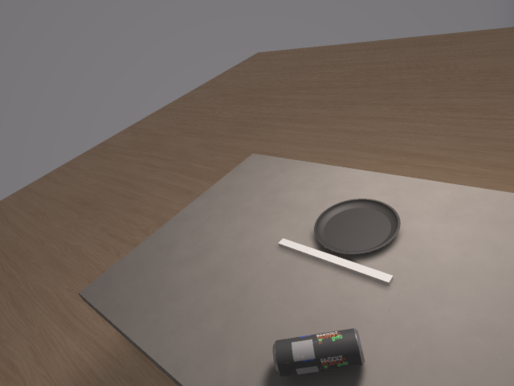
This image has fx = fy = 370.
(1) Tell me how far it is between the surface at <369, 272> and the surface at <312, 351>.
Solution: 21.1 centimeters
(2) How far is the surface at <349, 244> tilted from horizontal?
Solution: 0°
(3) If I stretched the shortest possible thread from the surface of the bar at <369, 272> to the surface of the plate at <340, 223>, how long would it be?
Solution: 0.8 centimeters
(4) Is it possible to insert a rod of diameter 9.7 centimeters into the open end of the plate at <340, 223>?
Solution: yes
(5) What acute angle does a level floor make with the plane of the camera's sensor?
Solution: 58°
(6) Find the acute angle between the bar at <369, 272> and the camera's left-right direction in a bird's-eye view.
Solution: 41°
